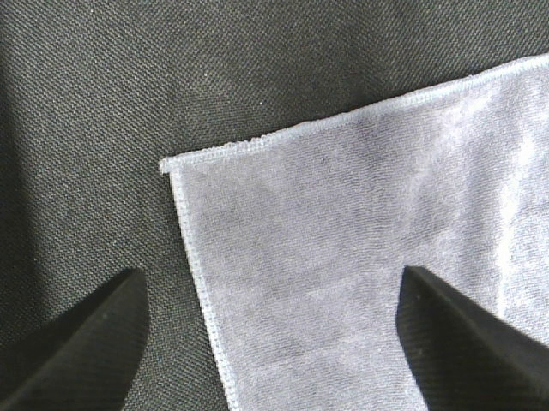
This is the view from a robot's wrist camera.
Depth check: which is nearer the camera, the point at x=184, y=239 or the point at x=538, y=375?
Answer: point at x=538, y=375
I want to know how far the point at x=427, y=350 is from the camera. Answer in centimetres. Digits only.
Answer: 10.3
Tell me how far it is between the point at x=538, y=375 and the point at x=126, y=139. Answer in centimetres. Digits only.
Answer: 19.3
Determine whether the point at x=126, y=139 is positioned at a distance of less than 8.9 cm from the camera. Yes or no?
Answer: no
